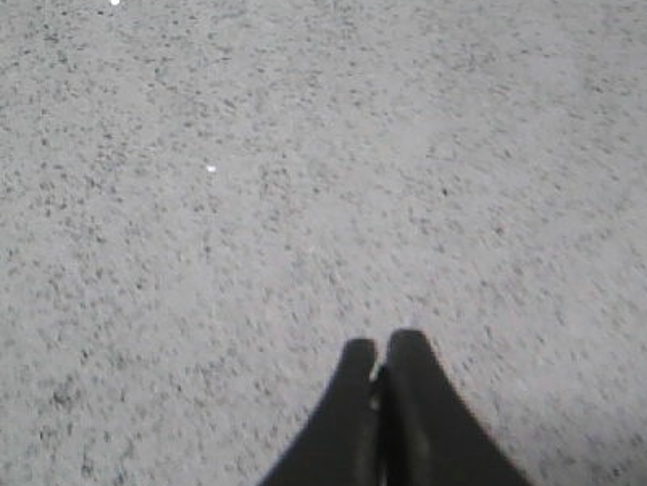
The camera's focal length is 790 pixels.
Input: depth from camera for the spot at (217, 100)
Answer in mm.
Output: It's about 343 millimetres away.
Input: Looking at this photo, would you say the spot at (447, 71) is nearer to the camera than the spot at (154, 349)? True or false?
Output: false
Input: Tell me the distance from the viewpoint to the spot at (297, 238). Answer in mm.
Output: It's 312 millimetres away.
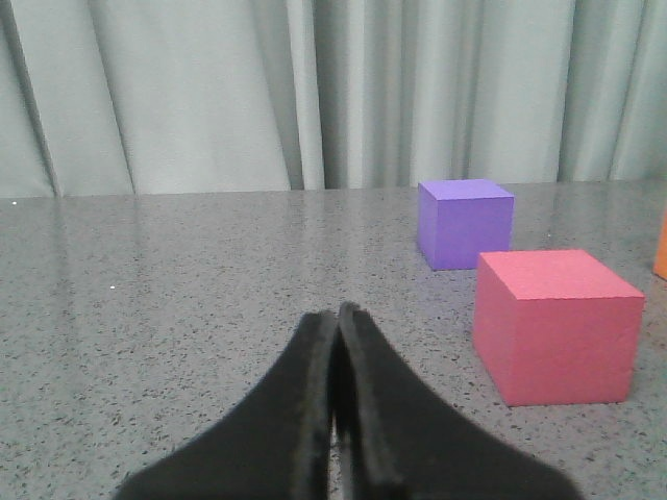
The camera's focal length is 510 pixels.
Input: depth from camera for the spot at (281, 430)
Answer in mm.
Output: It's about 69 millimetres away.
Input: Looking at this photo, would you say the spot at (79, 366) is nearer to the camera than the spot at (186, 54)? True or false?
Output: true
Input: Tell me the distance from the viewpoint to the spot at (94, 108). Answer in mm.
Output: It's 612 millimetres away.
